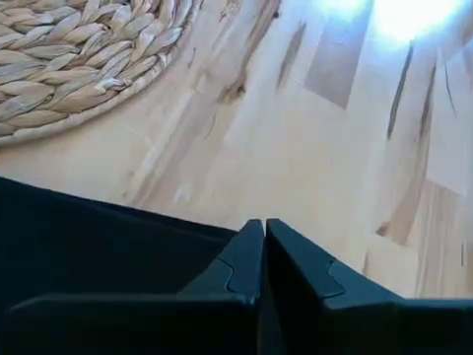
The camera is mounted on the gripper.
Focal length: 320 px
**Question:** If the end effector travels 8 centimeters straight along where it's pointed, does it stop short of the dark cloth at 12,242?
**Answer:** No.

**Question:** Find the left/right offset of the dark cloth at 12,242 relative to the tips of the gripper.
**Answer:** Should be 122 millimeters to the left.

